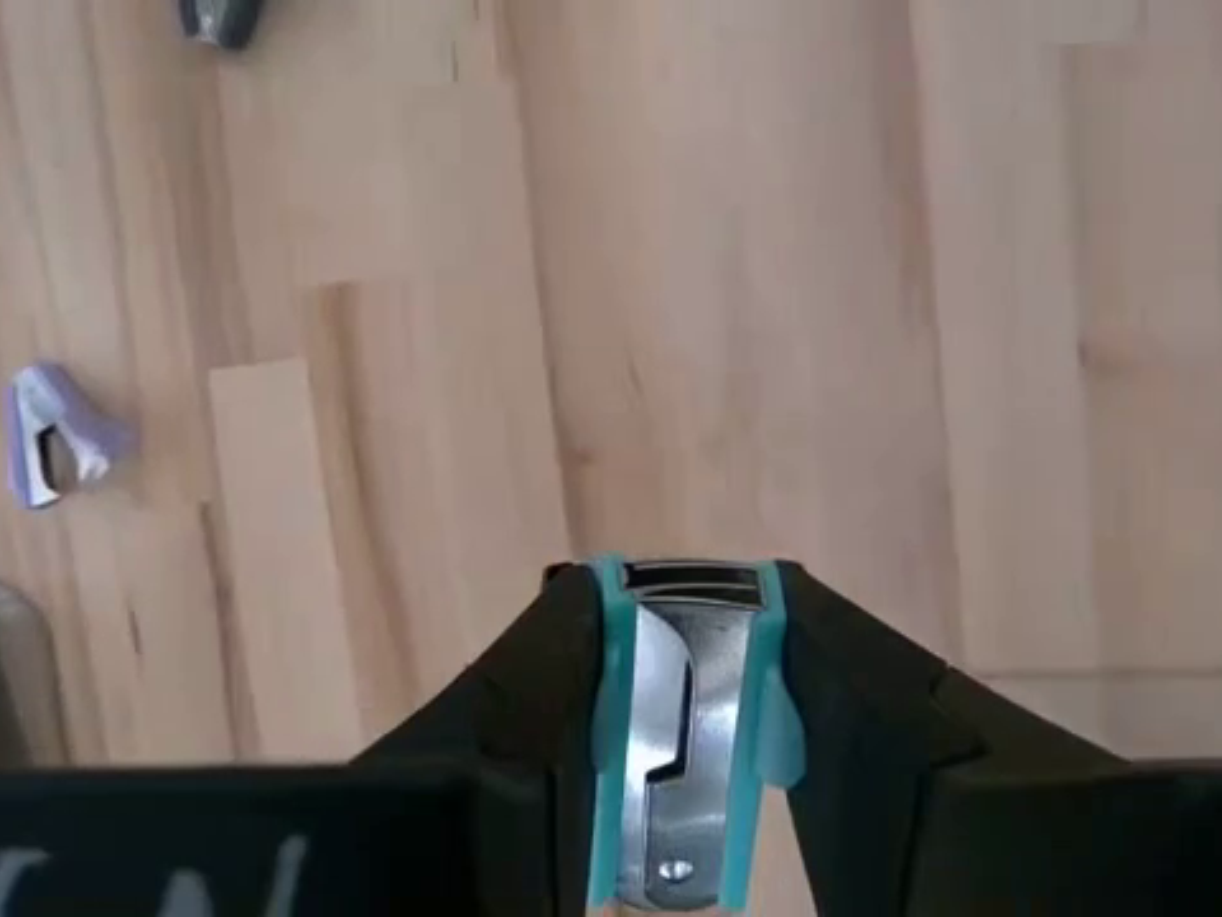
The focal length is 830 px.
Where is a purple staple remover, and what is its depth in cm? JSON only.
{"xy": [52, 416], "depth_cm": 31.5}
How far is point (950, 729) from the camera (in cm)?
6.4
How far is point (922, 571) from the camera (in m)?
0.296
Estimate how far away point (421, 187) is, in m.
0.305
